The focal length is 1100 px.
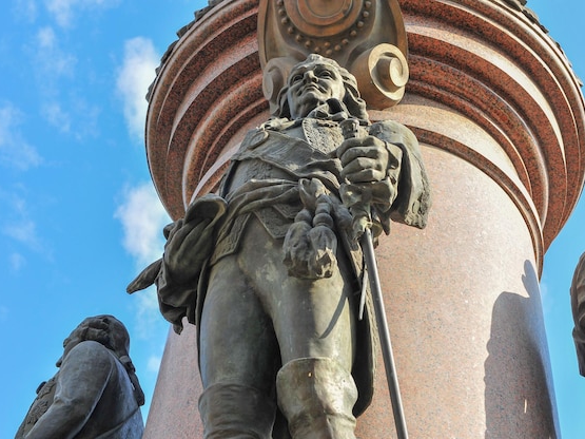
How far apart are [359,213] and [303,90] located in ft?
4.95

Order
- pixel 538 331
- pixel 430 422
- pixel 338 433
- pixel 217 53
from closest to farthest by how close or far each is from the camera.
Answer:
pixel 338 433 < pixel 430 422 < pixel 538 331 < pixel 217 53

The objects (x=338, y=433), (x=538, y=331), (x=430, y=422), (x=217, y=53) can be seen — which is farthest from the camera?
(x=217, y=53)

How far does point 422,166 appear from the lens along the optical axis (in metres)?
5.67

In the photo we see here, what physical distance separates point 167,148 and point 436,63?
8.34ft

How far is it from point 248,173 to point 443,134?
215 centimetres

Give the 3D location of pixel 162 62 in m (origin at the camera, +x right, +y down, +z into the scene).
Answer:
(-1.08, -1.30, 9.13)

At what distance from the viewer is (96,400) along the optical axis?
22.7 feet

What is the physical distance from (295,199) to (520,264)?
7.69 ft

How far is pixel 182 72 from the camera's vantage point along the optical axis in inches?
347

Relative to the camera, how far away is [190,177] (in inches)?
347

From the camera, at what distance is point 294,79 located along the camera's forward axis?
21.6 ft

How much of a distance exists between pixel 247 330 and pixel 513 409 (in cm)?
184

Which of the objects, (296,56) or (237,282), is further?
(296,56)

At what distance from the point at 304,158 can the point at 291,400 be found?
4.73 feet

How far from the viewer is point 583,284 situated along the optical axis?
6574 millimetres

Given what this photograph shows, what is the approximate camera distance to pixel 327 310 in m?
5.12

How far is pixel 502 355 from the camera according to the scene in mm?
6452

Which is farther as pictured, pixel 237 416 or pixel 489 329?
pixel 489 329

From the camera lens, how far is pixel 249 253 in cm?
544

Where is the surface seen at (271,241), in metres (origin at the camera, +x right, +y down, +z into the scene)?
(-0.10, 0.11, 5.41)

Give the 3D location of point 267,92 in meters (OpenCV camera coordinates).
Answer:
(-0.18, -0.91, 7.88)

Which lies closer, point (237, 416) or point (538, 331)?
point (237, 416)
